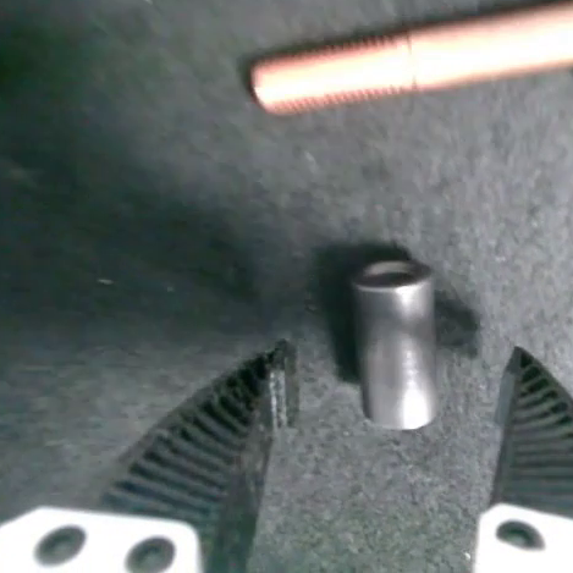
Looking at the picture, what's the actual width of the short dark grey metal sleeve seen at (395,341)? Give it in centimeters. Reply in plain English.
1.8 cm or so.
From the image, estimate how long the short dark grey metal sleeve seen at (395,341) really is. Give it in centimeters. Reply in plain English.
Best guess, 4.0 cm.
